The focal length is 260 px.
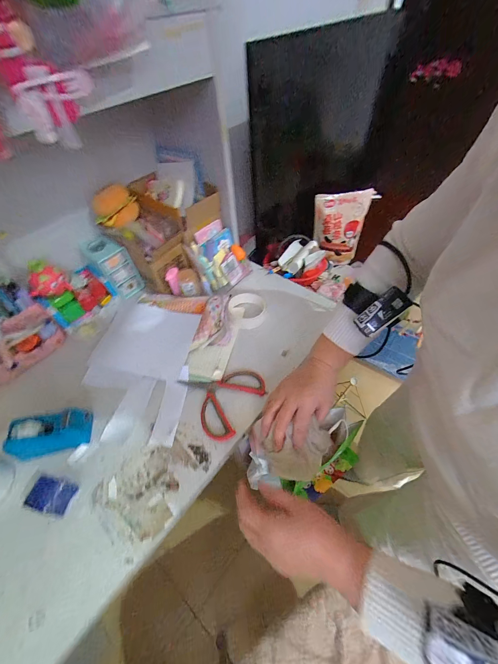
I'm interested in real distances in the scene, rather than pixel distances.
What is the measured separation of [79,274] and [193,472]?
50.0cm

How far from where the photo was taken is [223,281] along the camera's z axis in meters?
0.62

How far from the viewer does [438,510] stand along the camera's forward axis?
38.9cm

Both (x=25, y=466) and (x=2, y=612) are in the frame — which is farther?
(x=25, y=466)

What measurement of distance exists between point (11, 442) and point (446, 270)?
1.972 feet

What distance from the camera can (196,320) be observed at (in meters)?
0.55

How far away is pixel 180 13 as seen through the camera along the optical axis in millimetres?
326

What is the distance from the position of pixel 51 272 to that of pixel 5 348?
0.17m

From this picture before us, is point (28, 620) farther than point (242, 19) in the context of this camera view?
No

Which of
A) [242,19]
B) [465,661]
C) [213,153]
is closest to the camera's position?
[465,661]

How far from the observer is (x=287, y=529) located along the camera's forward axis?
0.898 feet

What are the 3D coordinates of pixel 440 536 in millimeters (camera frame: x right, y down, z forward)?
(288, 307, 396)

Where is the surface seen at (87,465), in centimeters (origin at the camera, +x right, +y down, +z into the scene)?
(-25.8, 21.4, 42.3)

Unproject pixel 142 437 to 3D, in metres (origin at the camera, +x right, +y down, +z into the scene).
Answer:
(-0.177, 0.175, 0.440)

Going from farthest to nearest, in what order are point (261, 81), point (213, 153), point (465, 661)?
point (213, 153), point (261, 81), point (465, 661)

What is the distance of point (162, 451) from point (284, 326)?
32.7 centimetres

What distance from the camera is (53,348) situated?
1.761 ft

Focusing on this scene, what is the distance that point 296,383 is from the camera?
1.306 ft

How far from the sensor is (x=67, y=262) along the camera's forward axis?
1.890ft

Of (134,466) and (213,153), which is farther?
(213,153)

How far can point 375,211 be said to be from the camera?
1028 mm

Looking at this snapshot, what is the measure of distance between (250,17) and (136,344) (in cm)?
61.5

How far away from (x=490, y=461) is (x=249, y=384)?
34.2cm
